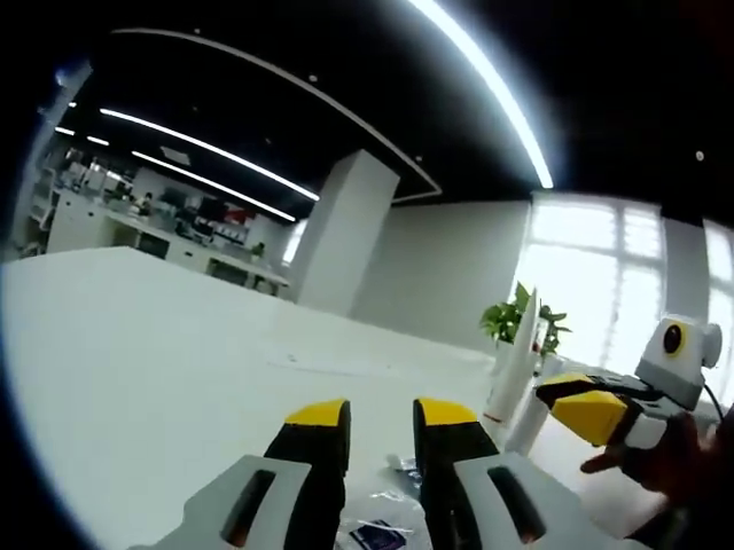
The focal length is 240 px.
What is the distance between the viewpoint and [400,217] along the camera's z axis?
3.963 meters

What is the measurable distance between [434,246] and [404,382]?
3028 mm

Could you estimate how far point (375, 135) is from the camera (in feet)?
7.898

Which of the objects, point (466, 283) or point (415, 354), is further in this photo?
point (466, 283)

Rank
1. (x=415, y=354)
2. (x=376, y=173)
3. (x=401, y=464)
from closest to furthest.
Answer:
1. (x=401, y=464)
2. (x=415, y=354)
3. (x=376, y=173)

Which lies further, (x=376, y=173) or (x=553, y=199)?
(x=376, y=173)

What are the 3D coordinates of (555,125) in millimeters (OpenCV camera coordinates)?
(1618, -1509, 1384)

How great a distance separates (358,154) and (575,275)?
9.223ft

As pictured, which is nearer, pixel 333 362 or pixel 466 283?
pixel 333 362

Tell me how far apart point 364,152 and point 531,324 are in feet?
9.980

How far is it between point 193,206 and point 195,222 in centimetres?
35.6

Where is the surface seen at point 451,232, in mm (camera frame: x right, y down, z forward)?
(970, -780, 3096)

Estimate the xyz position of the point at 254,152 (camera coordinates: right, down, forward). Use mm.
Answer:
(-2190, -2414, 3369)

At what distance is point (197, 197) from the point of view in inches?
145.50

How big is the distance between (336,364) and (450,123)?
8.385 ft

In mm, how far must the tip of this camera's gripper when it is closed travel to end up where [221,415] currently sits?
118

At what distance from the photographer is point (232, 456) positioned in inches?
3.88

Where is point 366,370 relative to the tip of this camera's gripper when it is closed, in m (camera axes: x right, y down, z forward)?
(-0.018, 0.084, 0.268)

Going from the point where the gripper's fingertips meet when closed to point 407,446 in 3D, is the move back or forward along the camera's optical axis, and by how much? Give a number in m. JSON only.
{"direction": "forward", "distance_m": 0.061}

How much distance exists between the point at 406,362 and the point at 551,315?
68.0 centimetres

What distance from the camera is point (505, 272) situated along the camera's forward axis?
2.394 metres

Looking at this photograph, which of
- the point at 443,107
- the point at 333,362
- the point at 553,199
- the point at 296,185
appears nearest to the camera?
the point at 333,362

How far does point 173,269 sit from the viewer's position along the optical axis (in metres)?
0.505

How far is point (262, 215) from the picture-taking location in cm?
464.5

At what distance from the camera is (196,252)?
5.250 feet

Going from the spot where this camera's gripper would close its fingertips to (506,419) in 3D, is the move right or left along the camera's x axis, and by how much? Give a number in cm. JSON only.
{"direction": "right", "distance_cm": 14.1}

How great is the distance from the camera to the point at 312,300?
2.639 m
